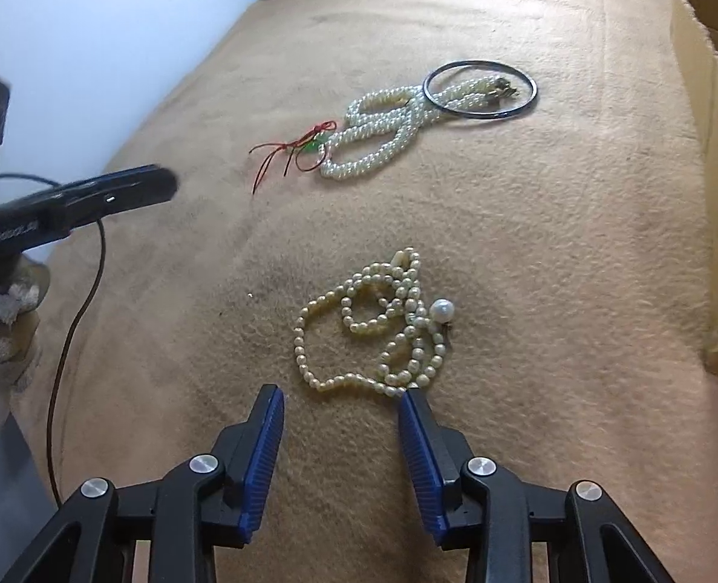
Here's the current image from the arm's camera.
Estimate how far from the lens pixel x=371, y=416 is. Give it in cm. about 13 centimeters
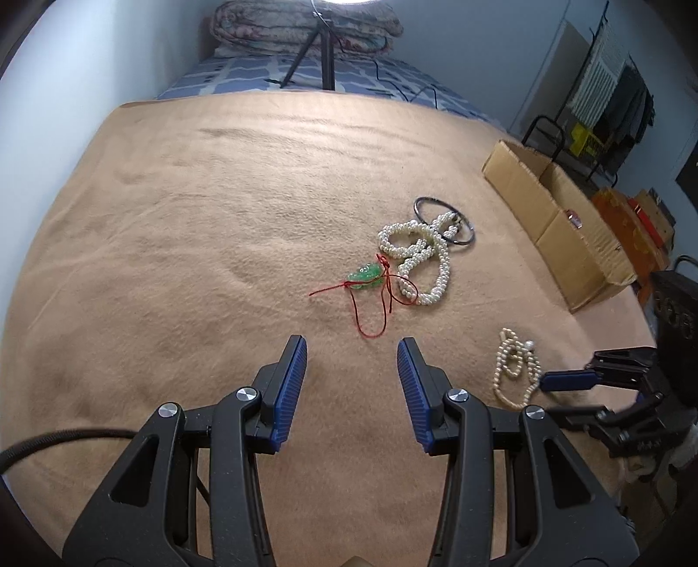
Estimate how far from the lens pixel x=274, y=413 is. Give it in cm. about 7 centimeters
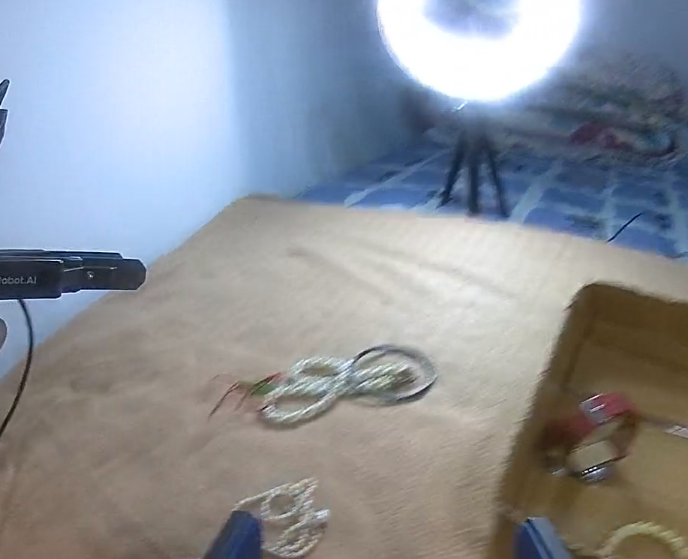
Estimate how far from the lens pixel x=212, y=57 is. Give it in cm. about 72 centimeters
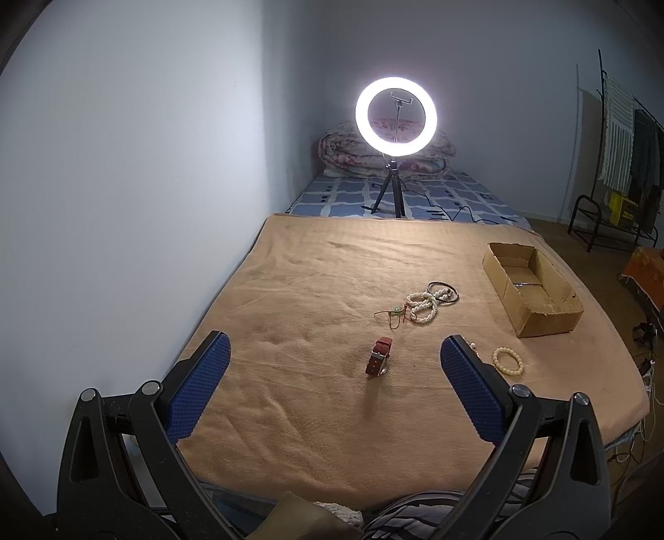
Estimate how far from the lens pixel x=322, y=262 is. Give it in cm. about 60 centimeters
